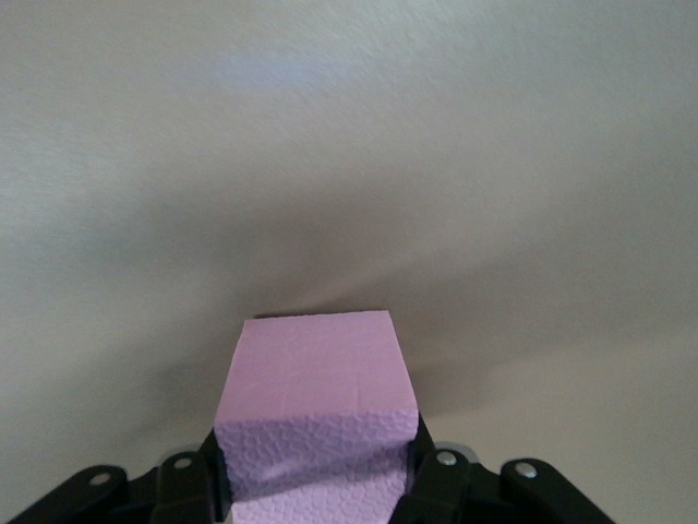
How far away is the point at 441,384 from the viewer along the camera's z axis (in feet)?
0.62

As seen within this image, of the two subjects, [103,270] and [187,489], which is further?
[103,270]

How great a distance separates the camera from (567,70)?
5.81 inches

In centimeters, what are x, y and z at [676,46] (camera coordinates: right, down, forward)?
(11.4, -7.6, 14.7)

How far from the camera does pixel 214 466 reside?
11.9cm

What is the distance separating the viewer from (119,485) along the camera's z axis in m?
0.10

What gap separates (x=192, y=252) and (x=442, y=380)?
11.9 centimetres

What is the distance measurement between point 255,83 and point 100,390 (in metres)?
0.14

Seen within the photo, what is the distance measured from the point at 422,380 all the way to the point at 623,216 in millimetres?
106

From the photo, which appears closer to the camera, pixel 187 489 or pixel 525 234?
pixel 187 489

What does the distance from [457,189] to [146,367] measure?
0.486 feet

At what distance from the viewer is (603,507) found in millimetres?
218

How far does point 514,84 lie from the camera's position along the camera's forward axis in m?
0.15

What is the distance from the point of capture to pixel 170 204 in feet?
0.52

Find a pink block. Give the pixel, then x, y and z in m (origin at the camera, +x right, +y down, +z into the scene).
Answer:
[316, 371], at (-0.011, 0.034, 0.134)

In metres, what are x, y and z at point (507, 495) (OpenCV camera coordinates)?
(0.038, 0.057, 0.103)

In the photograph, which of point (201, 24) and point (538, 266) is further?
point (538, 266)

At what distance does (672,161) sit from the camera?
16.0 centimetres
